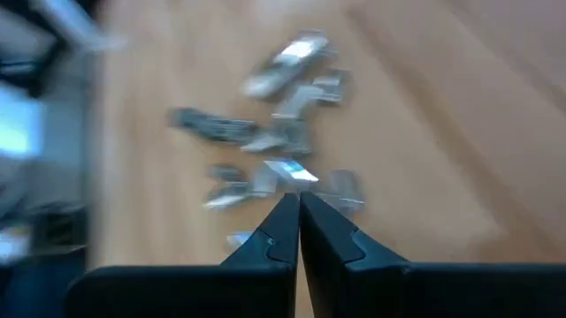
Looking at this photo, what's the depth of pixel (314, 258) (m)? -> 0.080
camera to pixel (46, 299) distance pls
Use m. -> 0.259
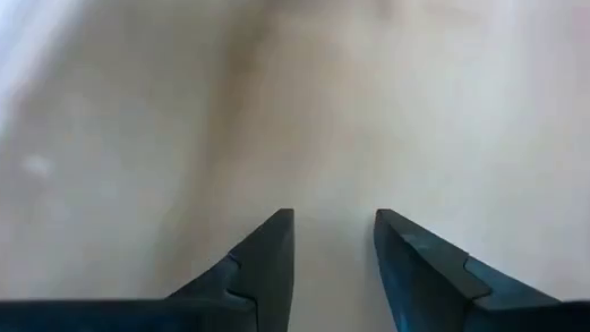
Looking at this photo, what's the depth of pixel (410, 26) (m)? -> 0.128
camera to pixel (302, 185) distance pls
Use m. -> 0.116
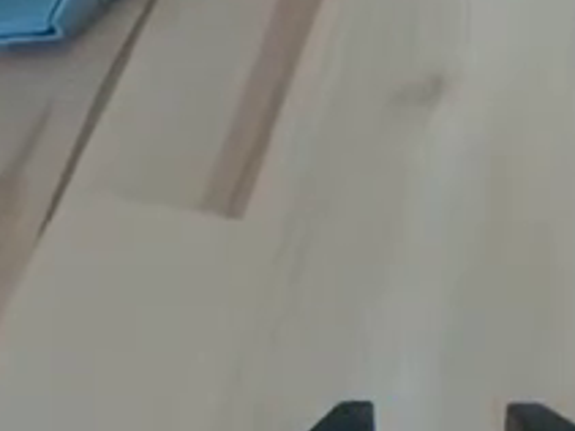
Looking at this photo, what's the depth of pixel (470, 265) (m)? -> 0.185
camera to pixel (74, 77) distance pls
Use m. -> 0.230
